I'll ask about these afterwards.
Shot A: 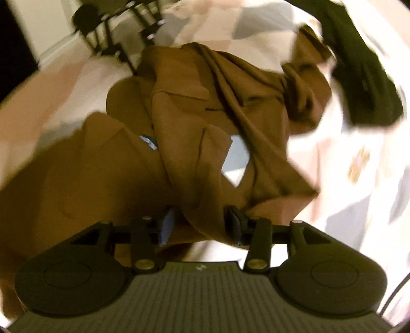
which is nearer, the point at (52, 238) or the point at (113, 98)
The point at (52, 238).
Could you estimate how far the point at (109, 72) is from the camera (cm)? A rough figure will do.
Approx. 25 centimeters.
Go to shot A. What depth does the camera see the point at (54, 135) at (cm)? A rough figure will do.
Approx. 21 centimeters.
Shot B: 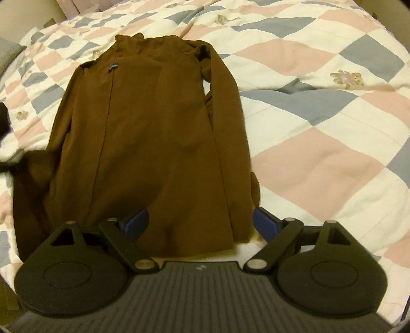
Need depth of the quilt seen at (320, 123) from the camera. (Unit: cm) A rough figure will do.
Approx. 23 centimeters.
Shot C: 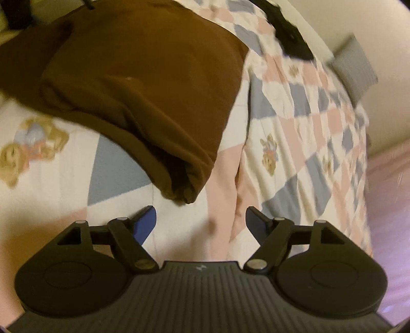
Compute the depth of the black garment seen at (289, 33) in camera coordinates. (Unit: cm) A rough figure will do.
Approx. 54 centimeters.
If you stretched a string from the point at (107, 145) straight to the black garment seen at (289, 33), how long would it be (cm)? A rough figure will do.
Approx. 75 centimeters.
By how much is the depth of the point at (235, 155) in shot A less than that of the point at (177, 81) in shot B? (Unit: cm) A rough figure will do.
7 centimeters.
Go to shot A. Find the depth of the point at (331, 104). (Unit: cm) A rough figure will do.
Approx. 28 centimeters.
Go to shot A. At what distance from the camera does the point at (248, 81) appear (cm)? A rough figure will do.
Approx. 23 centimeters.
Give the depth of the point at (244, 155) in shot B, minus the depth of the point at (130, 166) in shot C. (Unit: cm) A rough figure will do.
6 centimeters.
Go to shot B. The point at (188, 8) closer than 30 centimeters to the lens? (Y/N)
N.
